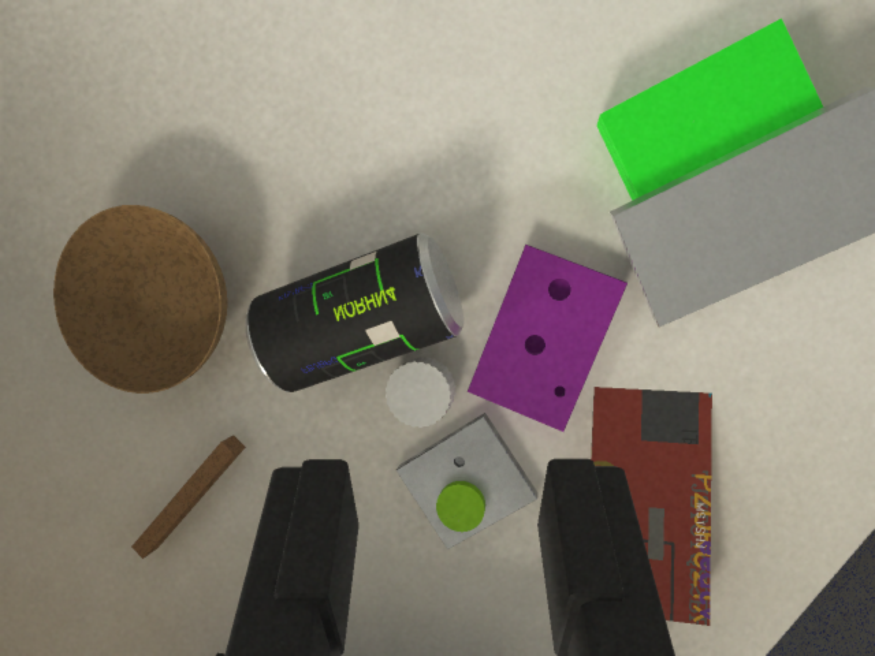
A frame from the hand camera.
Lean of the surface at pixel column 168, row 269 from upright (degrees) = 90
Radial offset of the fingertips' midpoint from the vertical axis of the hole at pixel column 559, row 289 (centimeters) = 4
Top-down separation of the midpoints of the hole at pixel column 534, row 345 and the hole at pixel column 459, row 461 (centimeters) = 9
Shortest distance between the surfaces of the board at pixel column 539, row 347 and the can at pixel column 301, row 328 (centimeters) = 2
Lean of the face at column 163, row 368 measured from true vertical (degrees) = 37
